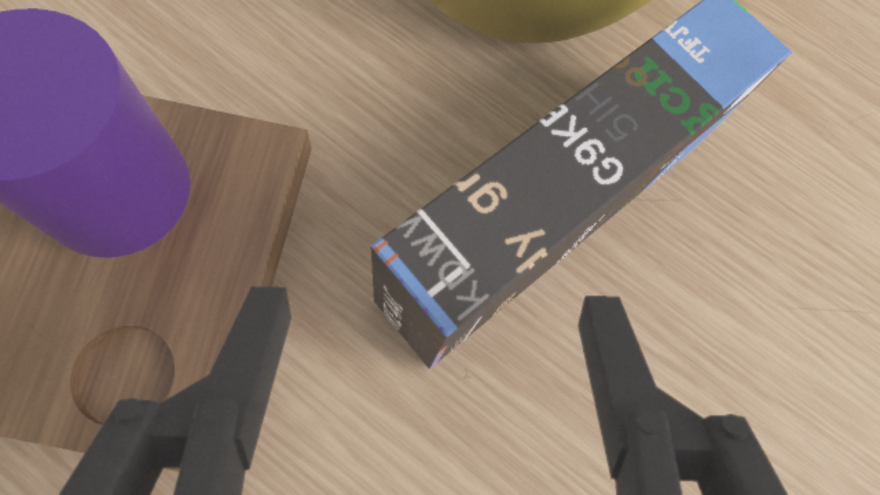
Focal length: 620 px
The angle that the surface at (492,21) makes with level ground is 69°.
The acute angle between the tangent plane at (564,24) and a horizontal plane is 73°.
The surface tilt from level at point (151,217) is 90°.
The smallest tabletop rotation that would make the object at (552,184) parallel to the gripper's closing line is 41°.
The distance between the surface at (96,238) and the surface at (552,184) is 14 centimetres.
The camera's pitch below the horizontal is 71°.
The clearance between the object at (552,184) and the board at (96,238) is 4 centimetres.
